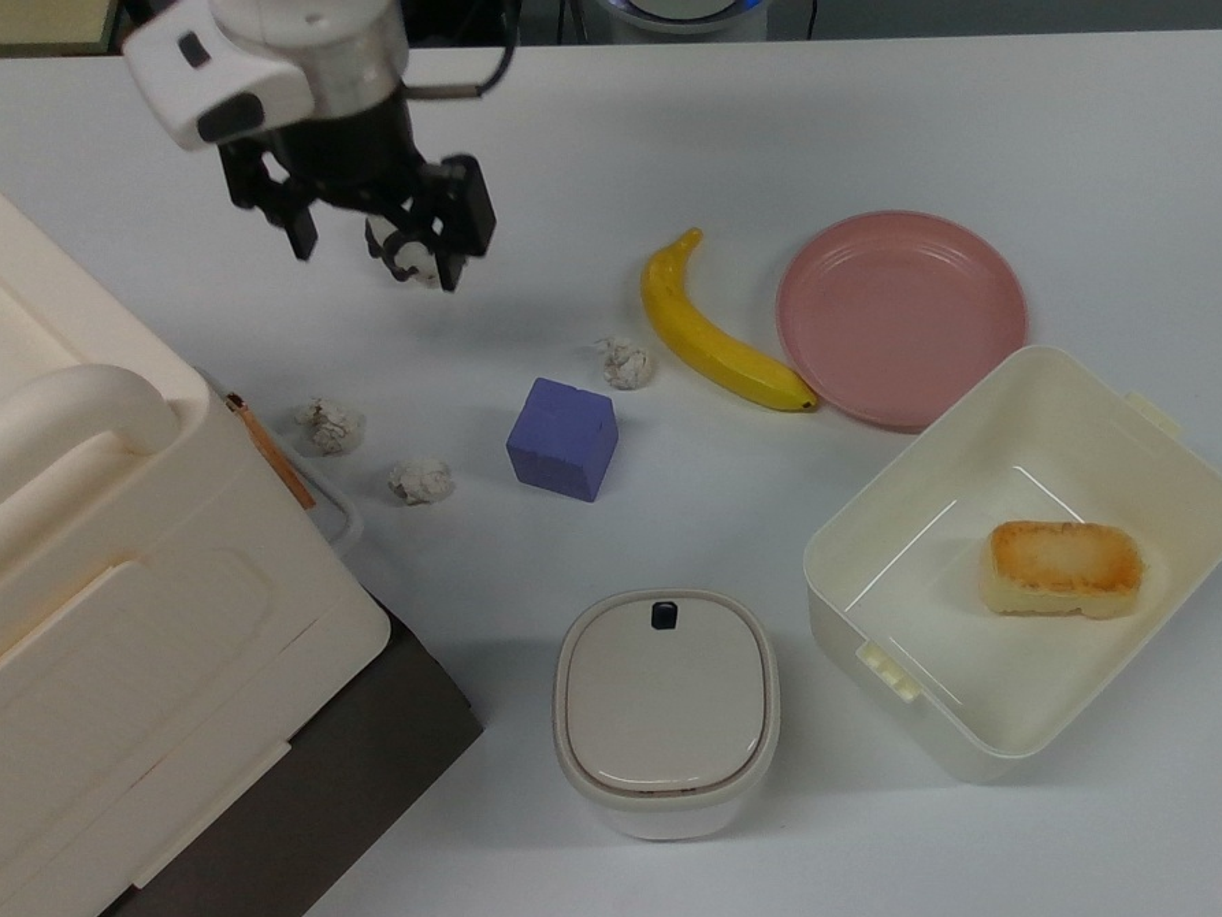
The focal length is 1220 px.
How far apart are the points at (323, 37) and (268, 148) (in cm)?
14.5
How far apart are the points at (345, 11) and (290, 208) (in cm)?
18.4
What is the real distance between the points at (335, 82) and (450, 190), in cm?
10.2
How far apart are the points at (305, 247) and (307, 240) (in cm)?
0.5
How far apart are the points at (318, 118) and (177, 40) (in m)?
0.070
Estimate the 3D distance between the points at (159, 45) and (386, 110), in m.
0.106
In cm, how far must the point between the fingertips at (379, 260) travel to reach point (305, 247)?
4.5
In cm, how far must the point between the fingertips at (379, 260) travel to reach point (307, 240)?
4.5
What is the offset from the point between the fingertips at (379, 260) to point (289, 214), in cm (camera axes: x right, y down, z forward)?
-3.8, -1.9, -4.7
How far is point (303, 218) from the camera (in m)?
0.754
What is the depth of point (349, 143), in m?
0.634
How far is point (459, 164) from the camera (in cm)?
68.9
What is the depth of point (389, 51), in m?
0.604
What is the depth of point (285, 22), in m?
0.555
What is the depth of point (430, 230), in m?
0.720
